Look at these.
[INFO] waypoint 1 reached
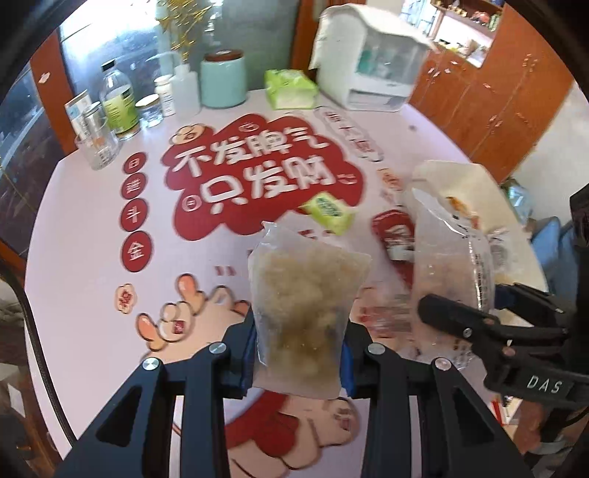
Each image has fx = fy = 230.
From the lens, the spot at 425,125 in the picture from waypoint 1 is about 553 mm away.
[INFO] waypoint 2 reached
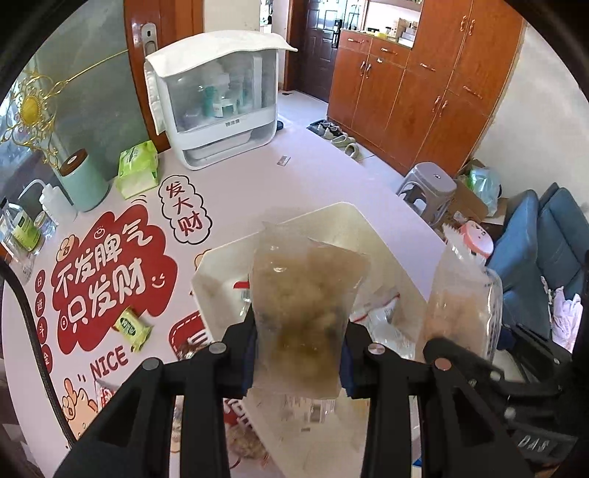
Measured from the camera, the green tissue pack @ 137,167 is 384 mm away.
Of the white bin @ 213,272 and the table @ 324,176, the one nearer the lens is the white bin.
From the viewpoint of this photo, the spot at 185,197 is 425 mm away.
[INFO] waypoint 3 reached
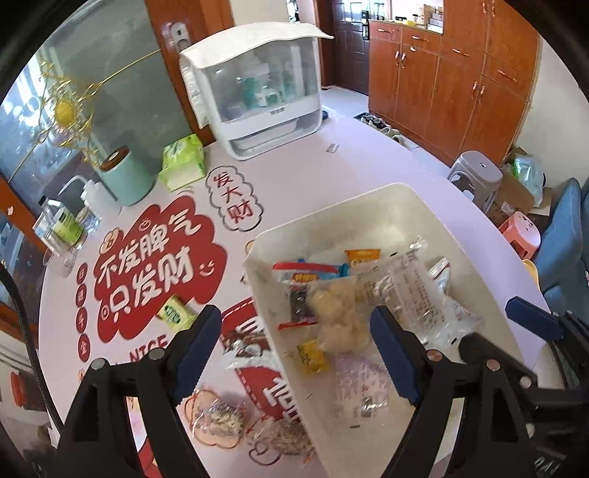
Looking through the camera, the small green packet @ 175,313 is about 296 mm away.
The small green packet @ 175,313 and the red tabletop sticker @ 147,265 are 142 mm apart.
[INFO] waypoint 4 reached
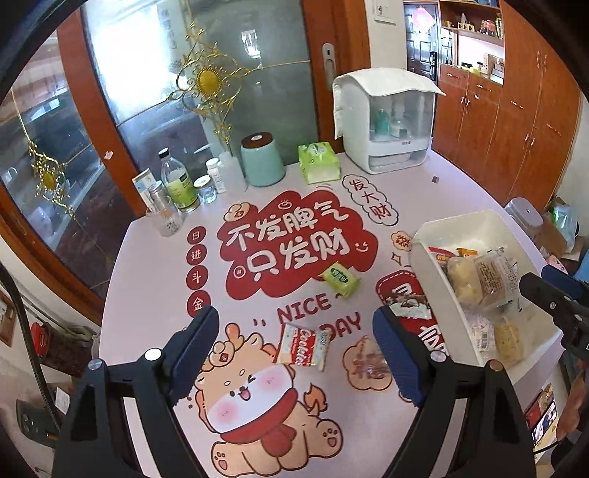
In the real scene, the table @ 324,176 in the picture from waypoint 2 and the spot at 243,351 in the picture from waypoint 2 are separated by 458 mm, point to point.
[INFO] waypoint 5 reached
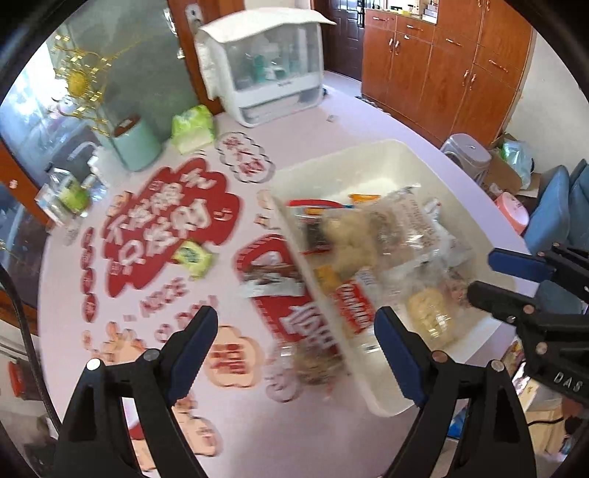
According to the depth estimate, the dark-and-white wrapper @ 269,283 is 292 mm from the camera.
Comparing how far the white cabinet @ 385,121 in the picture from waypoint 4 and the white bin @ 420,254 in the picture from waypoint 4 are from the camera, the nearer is the white bin.
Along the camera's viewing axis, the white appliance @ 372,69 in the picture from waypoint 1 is 394 mm out.
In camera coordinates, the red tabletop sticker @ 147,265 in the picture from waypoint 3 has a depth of 369 mm.
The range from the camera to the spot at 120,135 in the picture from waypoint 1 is 348 mm.
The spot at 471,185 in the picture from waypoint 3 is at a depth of 947 mm.
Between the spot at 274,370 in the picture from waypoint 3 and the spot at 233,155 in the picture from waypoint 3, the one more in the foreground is the spot at 274,370 in the picture from waypoint 3.
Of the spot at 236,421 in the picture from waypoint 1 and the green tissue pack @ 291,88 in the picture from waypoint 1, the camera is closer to the spot at 236,421 in the picture from waypoint 1.
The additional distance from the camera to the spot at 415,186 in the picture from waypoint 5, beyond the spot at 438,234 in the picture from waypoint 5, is 96 mm.
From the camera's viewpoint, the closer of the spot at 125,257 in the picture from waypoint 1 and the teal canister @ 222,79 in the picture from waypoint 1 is the spot at 125,257 in the picture from waypoint 1.
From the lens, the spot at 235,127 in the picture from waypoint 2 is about 422 mm away.
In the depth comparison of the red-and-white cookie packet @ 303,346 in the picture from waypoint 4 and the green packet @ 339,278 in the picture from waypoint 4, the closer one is the red-and-white cookie packet.
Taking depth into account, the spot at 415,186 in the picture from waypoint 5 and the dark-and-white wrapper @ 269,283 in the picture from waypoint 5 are 283 mm apart.
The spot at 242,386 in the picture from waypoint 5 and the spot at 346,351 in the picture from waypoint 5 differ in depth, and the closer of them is the spot at 346,351 in the picture from waypoint 5.
